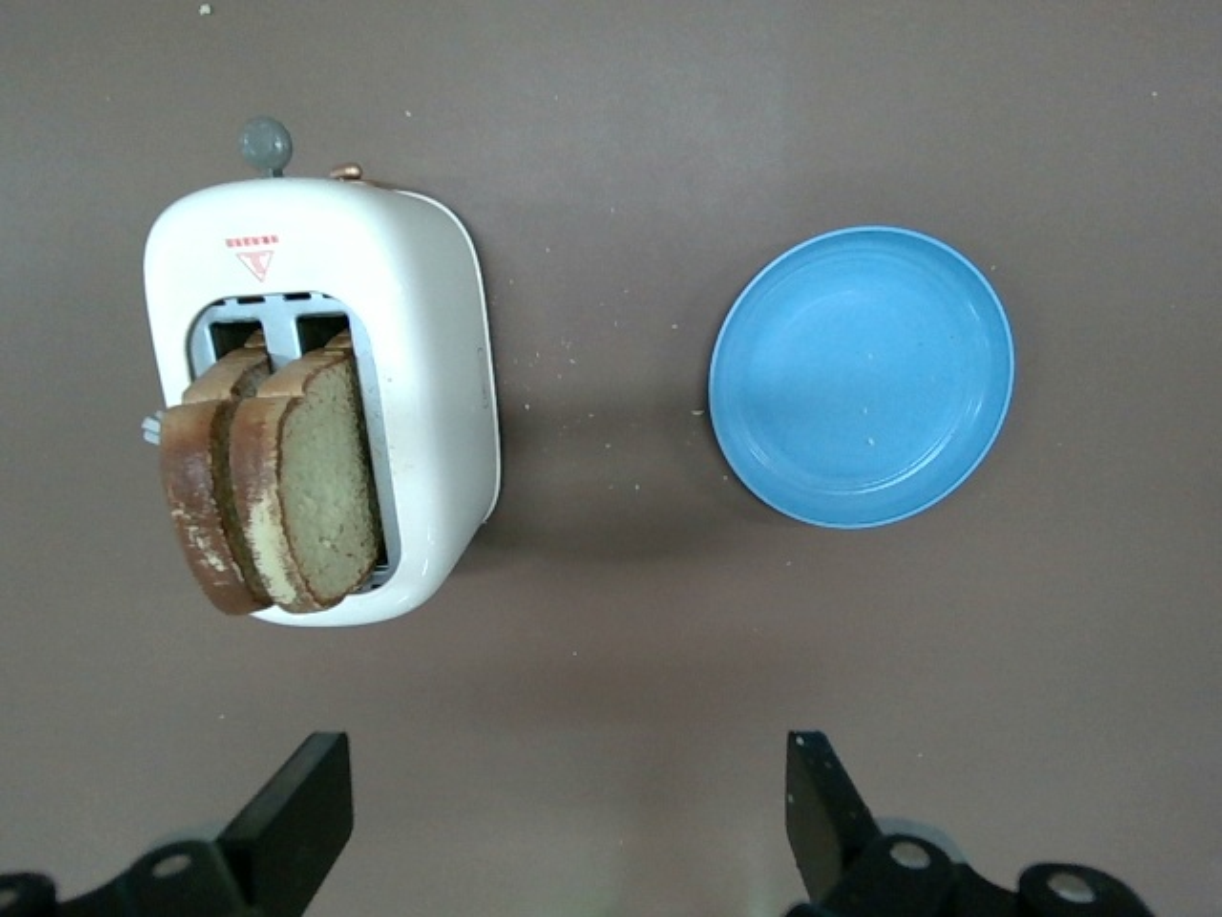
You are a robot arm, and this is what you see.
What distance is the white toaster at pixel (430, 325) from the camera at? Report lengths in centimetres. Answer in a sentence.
Measured from the camera, the white toaster at pixel (430, 325) is 35.9 cm away.
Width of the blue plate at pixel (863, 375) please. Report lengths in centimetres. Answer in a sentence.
From the image, the width of the blue plate at pixel (863, 375) is estimated at 20.0 cm.
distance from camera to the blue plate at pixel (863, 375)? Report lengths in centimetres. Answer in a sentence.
The blue plate at pixel (863, 375) is at a depth of 49.8 cm.
